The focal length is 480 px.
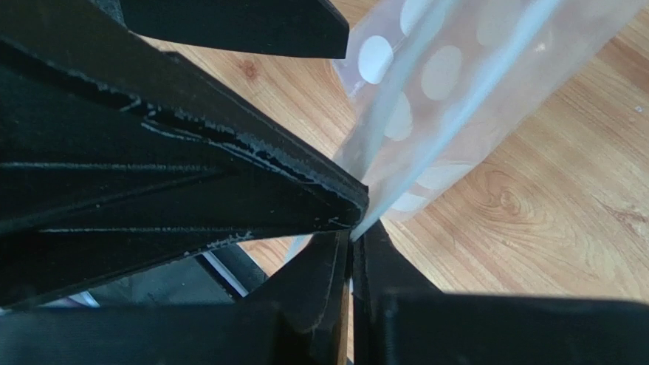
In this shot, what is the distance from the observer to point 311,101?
332 millimetres

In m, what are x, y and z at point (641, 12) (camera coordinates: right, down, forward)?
(0.168, -0.090, 0.238)

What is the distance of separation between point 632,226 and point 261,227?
23.9 centimetres

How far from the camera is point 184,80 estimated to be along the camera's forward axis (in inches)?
3.02

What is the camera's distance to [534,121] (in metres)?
0.270

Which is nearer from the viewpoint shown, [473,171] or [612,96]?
[612,96]

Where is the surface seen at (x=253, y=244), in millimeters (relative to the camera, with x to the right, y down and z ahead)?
(-54, 47, 376)

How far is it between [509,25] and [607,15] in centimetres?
5.1

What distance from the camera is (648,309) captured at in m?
0.033

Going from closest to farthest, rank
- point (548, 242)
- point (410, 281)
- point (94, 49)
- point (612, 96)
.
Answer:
point (94, 49) < point (410, 281) < point (612, 96) < point (548, 242)

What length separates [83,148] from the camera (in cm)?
8.0

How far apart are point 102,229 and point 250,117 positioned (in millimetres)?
41

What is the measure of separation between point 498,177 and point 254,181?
0.225 m

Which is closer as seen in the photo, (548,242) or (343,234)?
(343,234)

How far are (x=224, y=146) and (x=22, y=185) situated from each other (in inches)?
1.32

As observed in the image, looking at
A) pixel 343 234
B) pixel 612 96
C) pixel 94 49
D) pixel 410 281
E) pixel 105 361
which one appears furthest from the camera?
pixel 612 96

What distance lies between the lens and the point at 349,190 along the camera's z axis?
10.8cm

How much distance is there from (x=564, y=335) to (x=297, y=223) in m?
0.081

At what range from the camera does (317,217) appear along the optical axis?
4.36 inches

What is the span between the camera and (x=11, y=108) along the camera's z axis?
2.78 inches

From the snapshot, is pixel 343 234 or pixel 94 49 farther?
pixel 343 234

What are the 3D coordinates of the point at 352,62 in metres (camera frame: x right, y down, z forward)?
(0.019, -0.080, 0.313)

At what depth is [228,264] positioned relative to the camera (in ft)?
1.323
